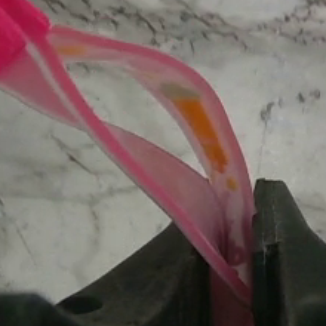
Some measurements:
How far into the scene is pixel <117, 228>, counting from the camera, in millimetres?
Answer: 287 millimetres
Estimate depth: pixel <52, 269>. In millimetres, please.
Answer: 295 millimetres
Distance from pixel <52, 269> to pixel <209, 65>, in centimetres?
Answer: 12.3 centimetres
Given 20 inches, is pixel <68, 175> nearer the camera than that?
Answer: yes
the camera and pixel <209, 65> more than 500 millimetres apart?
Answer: no
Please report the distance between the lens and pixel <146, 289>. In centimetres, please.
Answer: 8.1 centimetres
